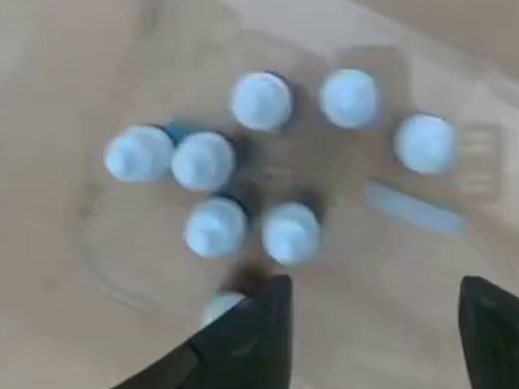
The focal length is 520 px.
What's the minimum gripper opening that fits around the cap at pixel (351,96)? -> 1.9 cm
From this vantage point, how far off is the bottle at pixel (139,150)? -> 15.8 cm
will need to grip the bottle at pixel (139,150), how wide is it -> 2.0 cm
